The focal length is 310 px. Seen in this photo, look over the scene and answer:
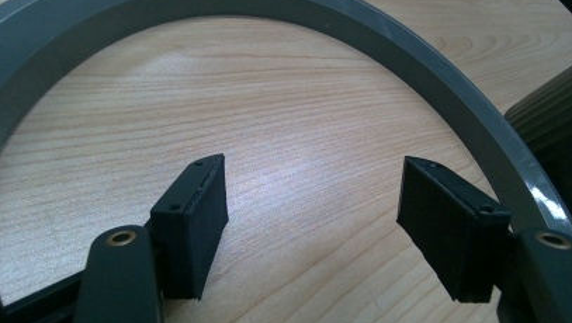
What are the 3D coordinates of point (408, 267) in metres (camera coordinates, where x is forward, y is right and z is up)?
(0.127, 0.051, -0.044)

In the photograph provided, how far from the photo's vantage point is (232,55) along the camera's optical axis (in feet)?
0.47

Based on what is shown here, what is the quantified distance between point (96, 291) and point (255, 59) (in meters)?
0.12

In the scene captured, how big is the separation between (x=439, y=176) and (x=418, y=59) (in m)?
0.13

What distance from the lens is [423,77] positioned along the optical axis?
18.6 centimetres

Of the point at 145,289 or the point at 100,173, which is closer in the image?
the point at 145,289

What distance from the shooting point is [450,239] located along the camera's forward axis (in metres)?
0.07

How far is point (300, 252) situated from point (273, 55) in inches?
3.85

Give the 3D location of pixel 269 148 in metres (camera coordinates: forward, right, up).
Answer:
(0.127, -0.007, 0.006)

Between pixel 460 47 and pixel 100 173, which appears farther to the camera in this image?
pixel 460 47

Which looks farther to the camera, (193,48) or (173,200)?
(193,48)

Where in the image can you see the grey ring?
[381,54]

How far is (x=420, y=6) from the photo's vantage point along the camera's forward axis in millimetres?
257

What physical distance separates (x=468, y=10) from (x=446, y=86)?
0.17 meters

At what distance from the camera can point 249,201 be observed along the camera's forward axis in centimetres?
11.3

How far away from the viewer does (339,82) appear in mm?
166

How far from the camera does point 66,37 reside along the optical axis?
0.10m

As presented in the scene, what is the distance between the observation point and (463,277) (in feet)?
0.22
